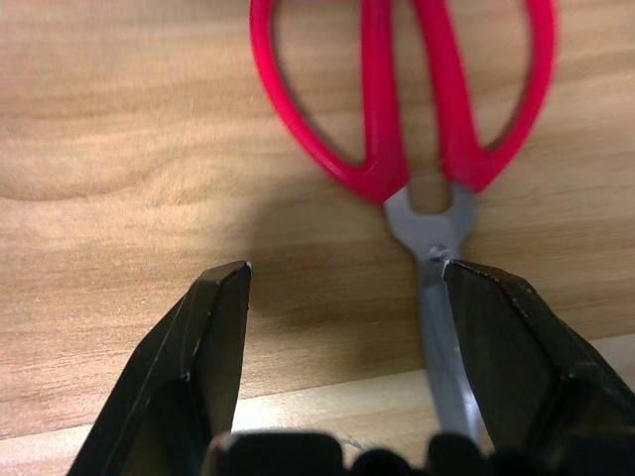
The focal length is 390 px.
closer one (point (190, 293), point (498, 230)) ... Point (190, 293).
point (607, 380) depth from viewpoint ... 62 millimetres.
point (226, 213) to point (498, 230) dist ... 82 millimetres.
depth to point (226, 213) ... 115 millimetres.
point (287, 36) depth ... 121 millimetres.
